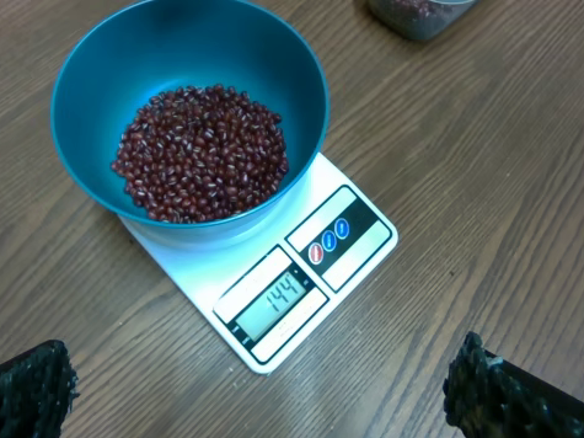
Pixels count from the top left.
Compute the x-y correction (gripper frame, no approach) needed to point the gripper at the blue bowl at pixel (x=172, y=43).
70mm to the left; 62mm up

For alignment with the display at pixel (x=279, y=297), what lateral step should the arm take?
8mm to the right

Say how far the tool tip is from the white scale at pixel (x=264, y=278).
196mm

